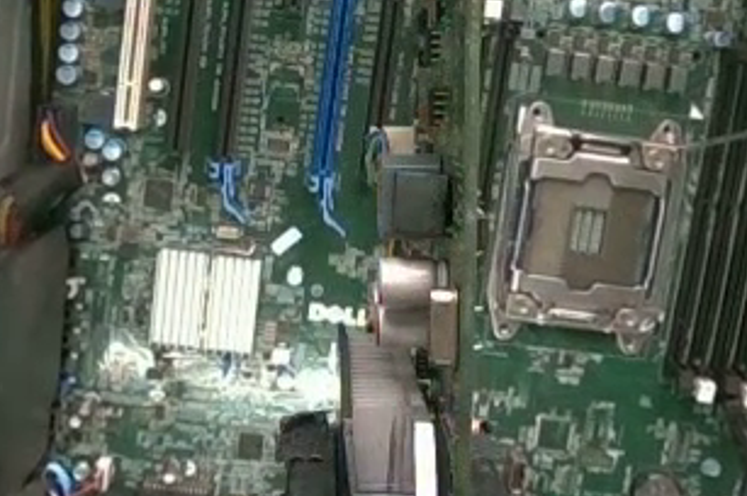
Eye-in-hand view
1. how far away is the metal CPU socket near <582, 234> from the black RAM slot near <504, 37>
Approx. 3.5 inches
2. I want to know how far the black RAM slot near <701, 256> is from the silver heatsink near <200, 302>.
Approx. 8.5 inches
